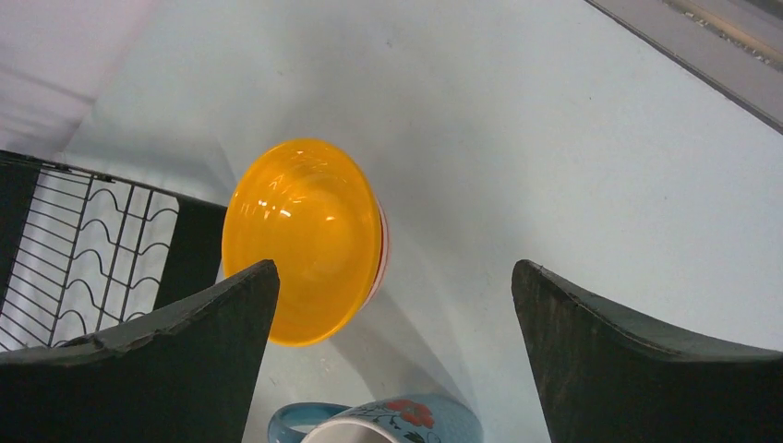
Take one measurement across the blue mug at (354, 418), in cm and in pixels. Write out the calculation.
Actual size ≈ 12.1 cm
Edge pixels: (271, 418), (476, 418)
Size in the image = 476 - 271 = 205 px
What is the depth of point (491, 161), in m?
0.266
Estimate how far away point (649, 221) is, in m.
0.220
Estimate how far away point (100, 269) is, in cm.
43.0
